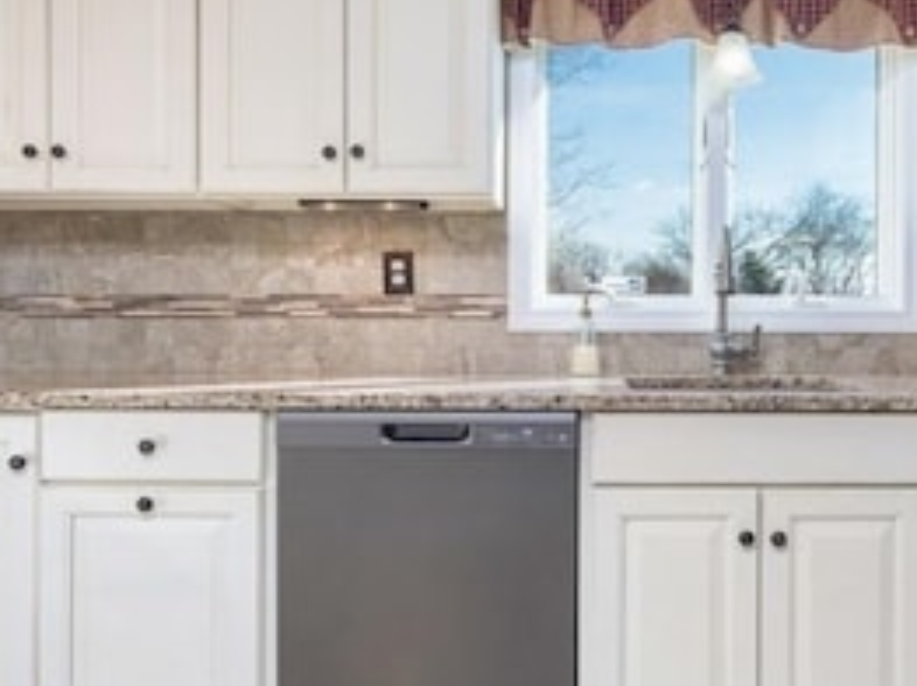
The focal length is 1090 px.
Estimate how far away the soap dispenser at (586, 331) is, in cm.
282.6
